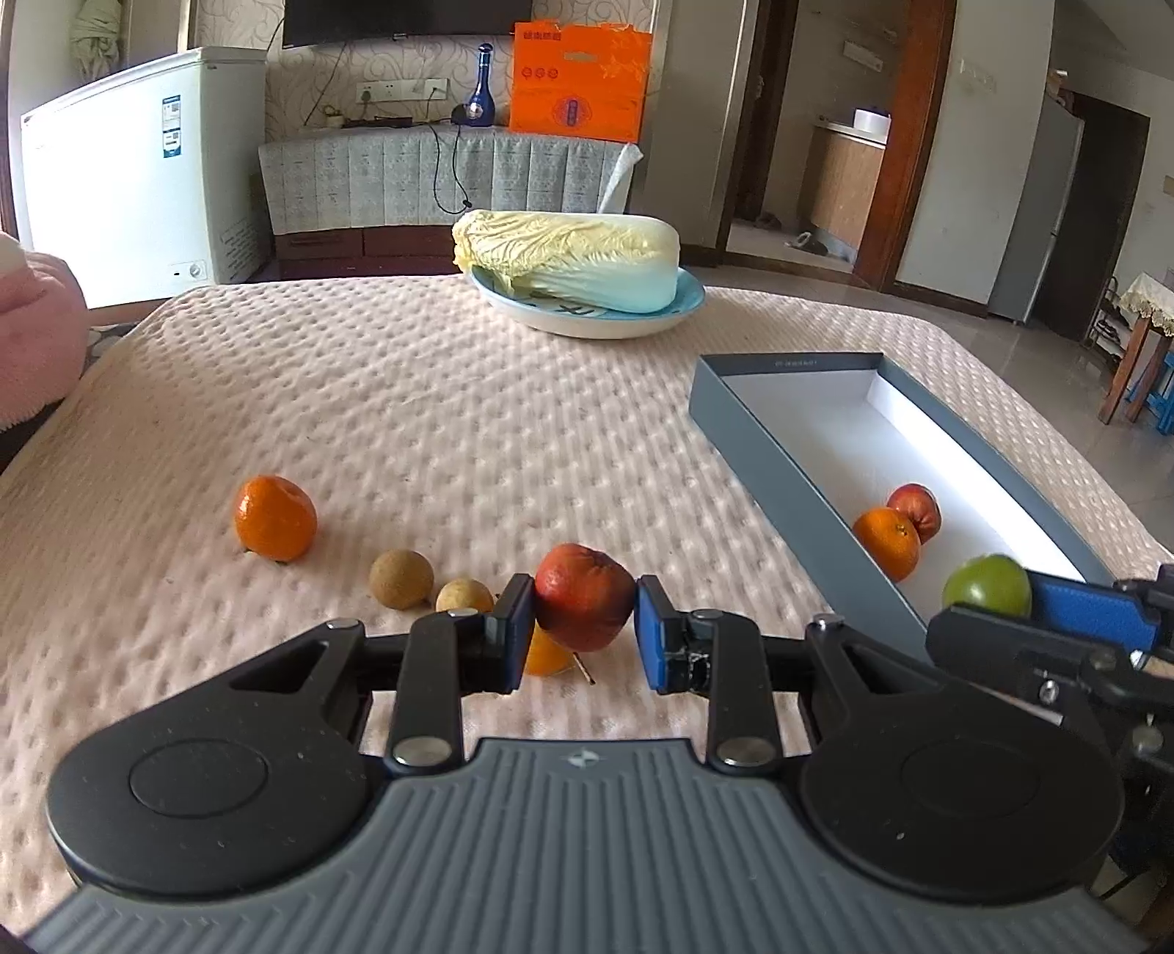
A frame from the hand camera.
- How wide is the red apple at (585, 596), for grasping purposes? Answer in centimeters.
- Around 2.8 cm, I'd say.
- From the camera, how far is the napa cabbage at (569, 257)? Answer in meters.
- 0.422 m from the camera.
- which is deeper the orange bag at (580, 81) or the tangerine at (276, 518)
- It's the orange bag.
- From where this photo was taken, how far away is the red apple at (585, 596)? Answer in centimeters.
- Roughly 13.8 cm from the viewpoint.
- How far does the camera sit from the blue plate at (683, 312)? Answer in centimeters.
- Roughly 42.5 cm.
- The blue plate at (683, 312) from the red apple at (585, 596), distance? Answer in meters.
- Around 0.334 m.
